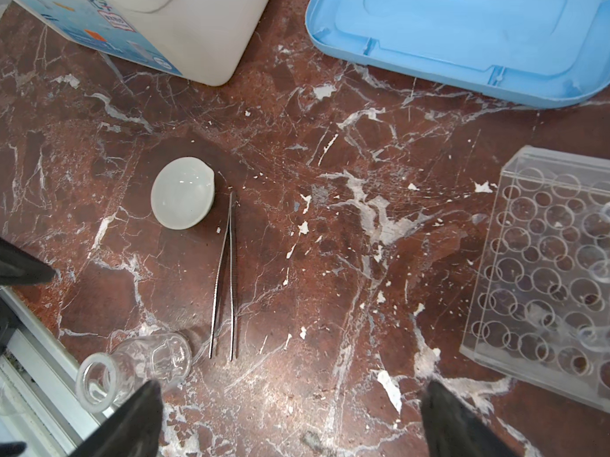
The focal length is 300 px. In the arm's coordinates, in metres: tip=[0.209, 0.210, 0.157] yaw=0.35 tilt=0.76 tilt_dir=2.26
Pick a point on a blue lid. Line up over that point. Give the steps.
Blue lid: pixel (532, 38)
Where the gripper would land: (341, 339)
Error right in the picture ~ 0.159 m
Error up in the picture ~ 0.214 m
Picture right, in the arm's axes = (cos(yaw), sin(yaw)) = (cos(0.35), sin(0.35)) = (0.939, 0.343)
Picture up, in the arm's axes = (-sin(yaw), cos(yaw)) = (-0.343, 0.939)
Move = error right * picture right + error up * picture up = 0.159 * (0.939, 0.343) + 0.214 * (-0.343, 0.939) = (0.076, 0.255) m
Goal = tip + move = (0.209, 0.210) + (0.076, 0.255) = (0.285, 0.465) m
Distance to move = sqrt(0.076**2 + 0.255**2) = 0.266 m
Lined up already (within 0.02 m)? 0.266 >= 0.02, so no
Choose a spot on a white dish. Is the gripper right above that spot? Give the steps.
White dish: pixel (183, 186)
Where the gripper would land: (341, 339)
Error right in the picture ~ -0.143 m
Error up in the picture ~ 0.127 m
Picture right, in the arm's axes = (cos(yaw), sin(yaw)) = (cos(0.35), sin(0.35)) = (0.939, 0.343)
Picture up, in the arm's axes = (-sin(yaw), cos(yaw)) = (-0.343, 0.939)
Move = error right * picture right + error up * picture up = -0.143 * (0.939, 0.343) + 0.127 * (-0.343, 0.939) = (-0.178, 0.070) m
Goal = tip + move = (0.209, 0.210) + (-0.178, 0.070) = (0.031, 0.280) m
Distance to move = sqrt((-0.178)**2 + 0.070**2) = 0.191 m
Lined up (within 0.02 m)? 0.191 >= 0.02, so no
